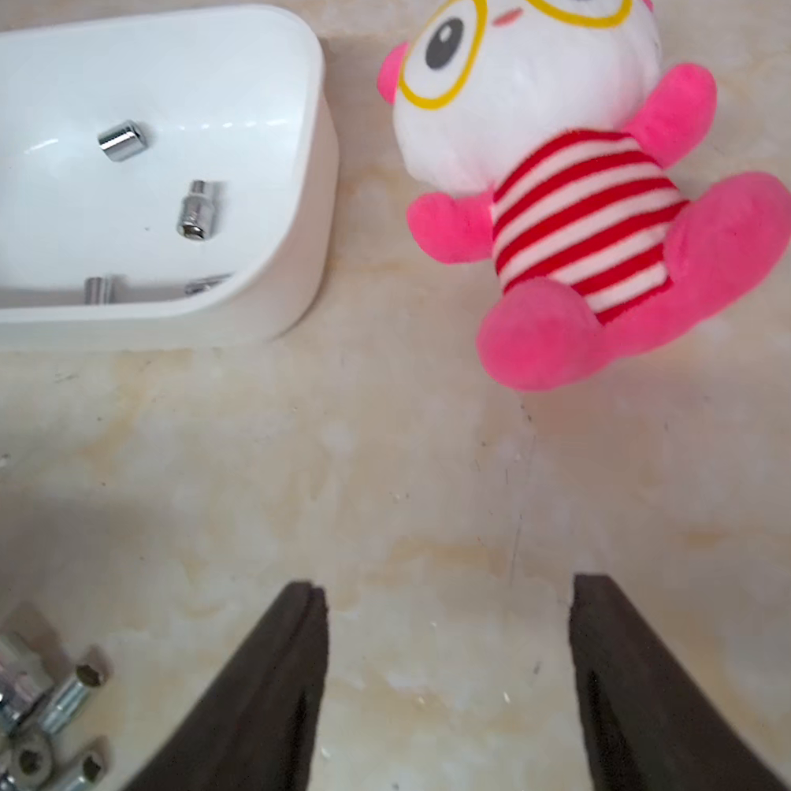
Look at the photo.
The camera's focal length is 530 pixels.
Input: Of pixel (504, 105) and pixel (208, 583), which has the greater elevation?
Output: pixel (504, 105)
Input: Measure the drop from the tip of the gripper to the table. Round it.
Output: 13 centimetres
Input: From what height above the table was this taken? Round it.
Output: 24 centimetres
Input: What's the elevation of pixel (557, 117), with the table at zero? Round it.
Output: 8 centimetres
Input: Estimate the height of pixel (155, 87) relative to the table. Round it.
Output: 3 centimetres
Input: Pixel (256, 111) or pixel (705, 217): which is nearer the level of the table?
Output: pixel (256, 111)
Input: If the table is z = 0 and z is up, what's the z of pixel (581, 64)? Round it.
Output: 8 centimetres
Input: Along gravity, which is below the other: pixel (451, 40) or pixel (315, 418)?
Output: pixel (315, 418)
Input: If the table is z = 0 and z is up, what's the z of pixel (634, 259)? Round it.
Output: 6 centimetres
